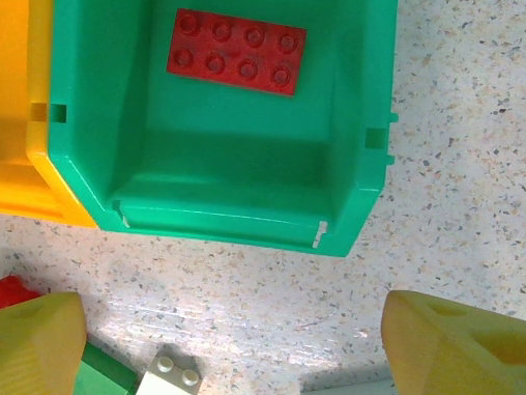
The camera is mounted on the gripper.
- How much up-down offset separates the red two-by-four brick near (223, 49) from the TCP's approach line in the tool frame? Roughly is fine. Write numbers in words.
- up by three centimetres
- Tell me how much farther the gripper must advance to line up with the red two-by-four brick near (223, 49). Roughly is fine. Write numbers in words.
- thirteen centimetres
